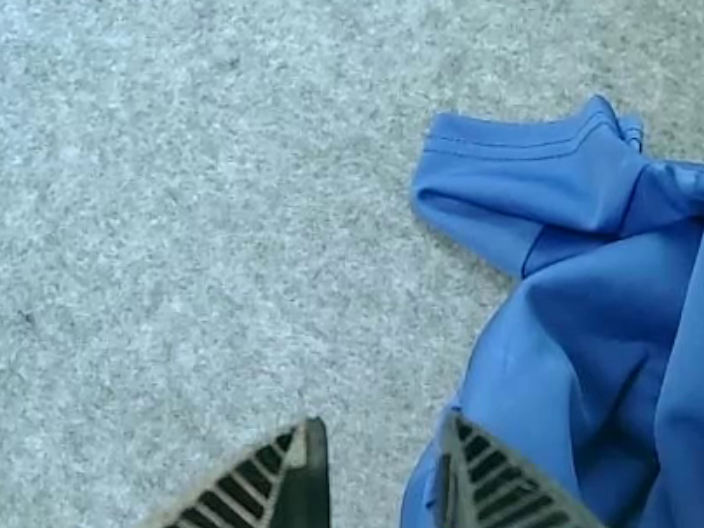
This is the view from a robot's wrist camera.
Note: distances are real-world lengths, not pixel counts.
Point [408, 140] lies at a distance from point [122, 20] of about 0.155 m.
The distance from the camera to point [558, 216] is 0.271 m.
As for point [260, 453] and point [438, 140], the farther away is point [438, 140].
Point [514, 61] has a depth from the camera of 0.346 m.
